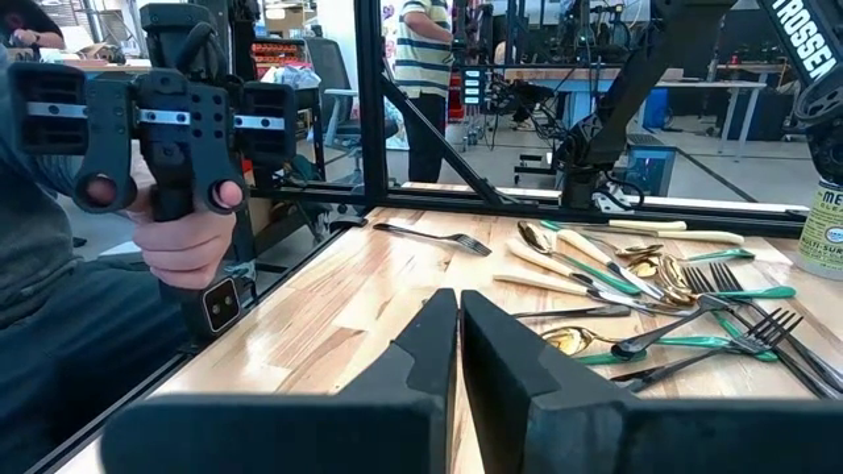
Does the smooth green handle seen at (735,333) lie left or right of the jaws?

Right

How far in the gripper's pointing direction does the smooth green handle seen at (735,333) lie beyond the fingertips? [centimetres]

25.4 centimetres

